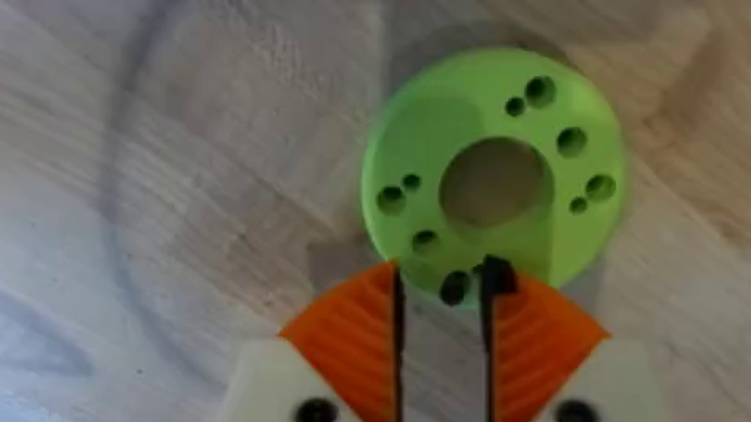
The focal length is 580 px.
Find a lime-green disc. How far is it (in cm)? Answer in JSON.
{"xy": [497, 94], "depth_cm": 18.8}
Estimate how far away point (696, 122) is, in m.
0.219
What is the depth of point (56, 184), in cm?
20.6
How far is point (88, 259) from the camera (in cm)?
21.7
